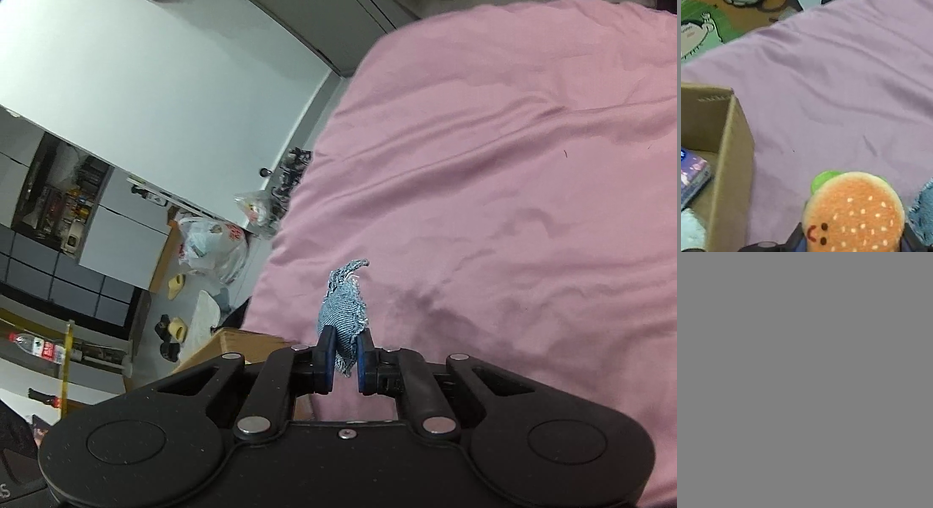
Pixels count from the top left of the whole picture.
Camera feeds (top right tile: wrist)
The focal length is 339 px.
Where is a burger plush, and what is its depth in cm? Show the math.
Position in the image: (854, 238)
Edges: (807, 240), (900, 240)
Span in pixels = 900 − 807 = 93 px
Physical span ≈ 3.6 cm
Depth = focal length × physical span / span in pixels = 339 × 3.6 / 93 = 13.1 cm
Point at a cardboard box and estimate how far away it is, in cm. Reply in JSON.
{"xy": [731, 138], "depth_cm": 19.5}
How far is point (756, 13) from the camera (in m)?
0.959
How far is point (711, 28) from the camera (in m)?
0.889
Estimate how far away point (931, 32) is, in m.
0.399
